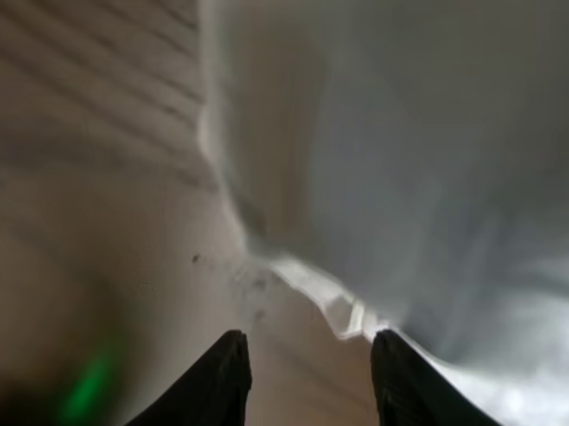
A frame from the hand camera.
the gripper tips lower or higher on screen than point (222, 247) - Lower.
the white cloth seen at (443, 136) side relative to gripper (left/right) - Right.
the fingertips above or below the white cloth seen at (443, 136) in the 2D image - Below.
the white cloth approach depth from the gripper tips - 2 cm.
